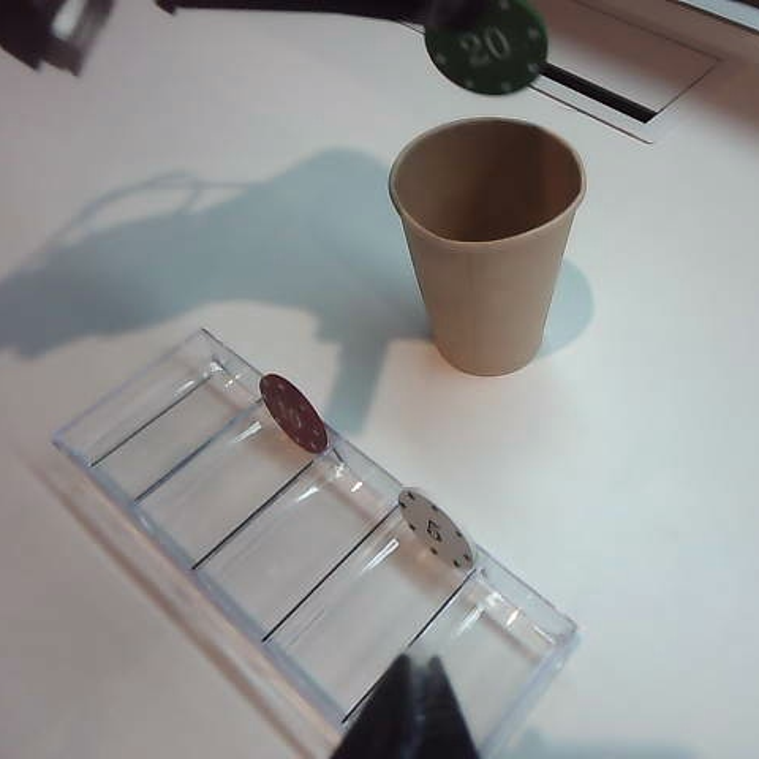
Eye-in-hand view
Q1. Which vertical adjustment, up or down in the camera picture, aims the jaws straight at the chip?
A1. Up

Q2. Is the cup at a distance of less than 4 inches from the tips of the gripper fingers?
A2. No

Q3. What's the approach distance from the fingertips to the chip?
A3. Around 7.1 inches

